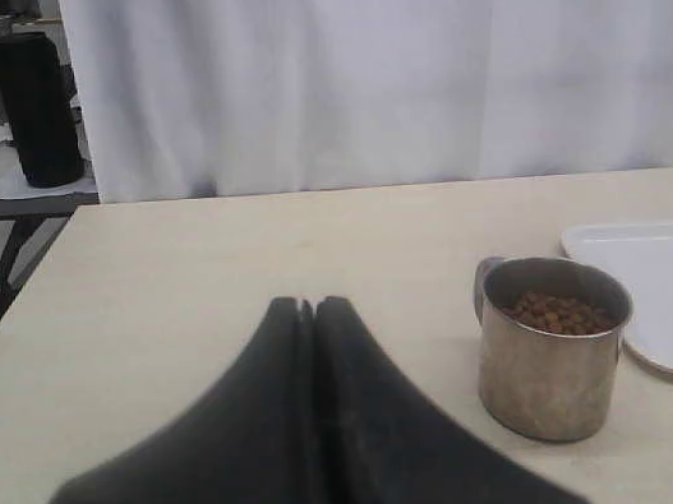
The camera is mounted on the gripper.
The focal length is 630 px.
What's the distance between the spot at pixel (123, 207) and the spot at pixel (233, 408)? Report lengths in cm. Just the number. 65.7
Taking depth into account, what's the distance between the black cylinder at (33, 110) and the mug at (551, 361)? Report lengths in cm. Just the number. 64.2
Guess how far the mug at (551, 361) is from the lens. Report lengths in cm. Just the number. 34.7
The black cylinder at (33, 110) is how far from the camera? Report lengths in cm. Just the number. 72.3
is the spot at pixel (123, 207) nearer to camera compared to the spot at pixel (233, 408)
Return a boolean. false
